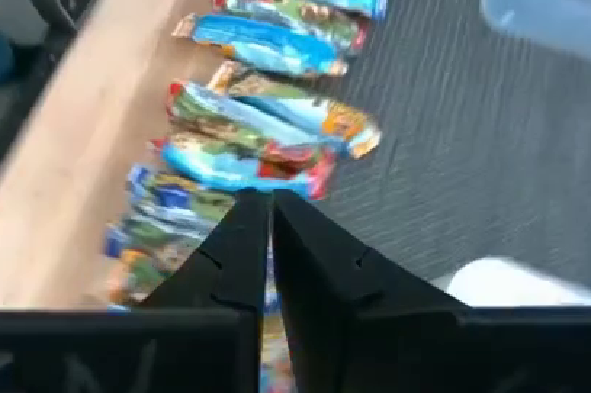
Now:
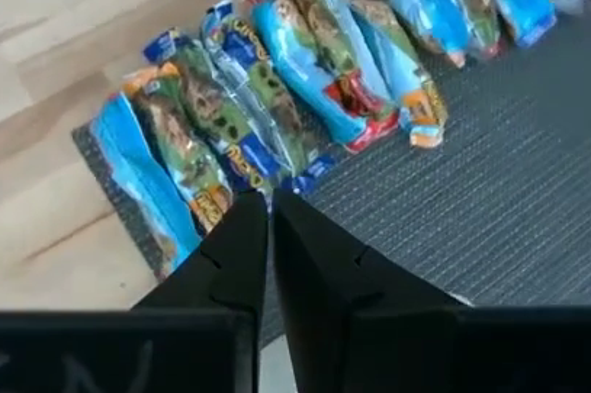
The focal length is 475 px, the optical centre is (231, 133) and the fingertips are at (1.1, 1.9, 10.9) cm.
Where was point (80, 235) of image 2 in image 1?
out of view
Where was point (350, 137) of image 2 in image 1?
[305, 193]
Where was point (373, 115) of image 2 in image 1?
[308, 163]
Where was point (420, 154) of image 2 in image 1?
[372, 157]
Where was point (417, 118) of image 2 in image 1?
[346, 135]
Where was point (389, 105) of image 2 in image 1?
[316, 145]
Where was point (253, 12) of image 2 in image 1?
[164, 158]
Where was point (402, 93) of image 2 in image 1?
[320, 126]
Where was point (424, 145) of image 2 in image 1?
[370, 148]
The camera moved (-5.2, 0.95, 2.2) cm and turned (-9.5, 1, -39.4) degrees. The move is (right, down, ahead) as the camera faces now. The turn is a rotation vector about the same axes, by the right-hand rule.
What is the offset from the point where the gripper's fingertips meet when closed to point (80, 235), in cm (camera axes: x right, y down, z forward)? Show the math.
Match in image 1: out of view, so can't triangulate
Depth ≈ 29.6 cm
Right of the camera = (x - centre x) * depth / focal length = (80 - 231) * 29.6 / 475 = -9.4 cm
Down from the camera = (y - centre y) * depth / focal length = (235 - 133) * 29.6 / 475 = 6.4 cm
Offset = (right, down, depth) - fingertips = (-9.4, 6.4, 29.6) - (1.1, 1.9, 10.9) = (-10.5, 4.5, 18.7) cm
Between the fingers? no
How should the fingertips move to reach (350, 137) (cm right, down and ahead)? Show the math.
Match in image 1: (305, 193)
Lens distortion: small
Without the rotation = (305, 193) rotated by (9.5, -1, 39.4) degrees = (268, 150)
Disparity in x = 268 - 350 = -82 px
Pixels from centre = 268 - 231 = 37 px
Depth = (focal length * move right - pixels from centre * move ahead) / disparity = (475 * (-5.2) - 37 * 2.2) / (-82) = (-2470 - 81.4) / (-82) = -2551.4 / (-82) = 31.1 cm
Right of the camera = (x - centre x) * depth / focal length = (350 - 231) * 31.1 / 475 = 7.8 cm
Down from the camera = (y - centre y) * depth / focal length = (137 - 133) * 31.1 / 475 = 0.3 cm
Offset = (right, down, depth) - fingertips = (7.8, 0.3, 31.1) - (1.1, 1.9, 10.9) = (6.7, -1.6, 20.2) cm
Between the fingers? no
